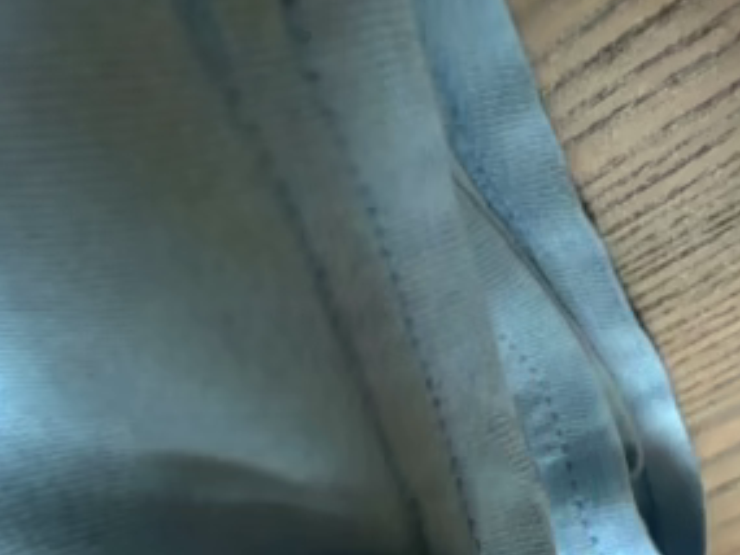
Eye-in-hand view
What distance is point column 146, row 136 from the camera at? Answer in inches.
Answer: Somewhere near 3.8 in.
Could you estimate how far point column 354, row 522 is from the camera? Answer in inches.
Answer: Point column 354, row 522 sits about 4.6 in away.
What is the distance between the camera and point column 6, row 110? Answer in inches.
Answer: Roughly 3.7 in from the viewpoint.
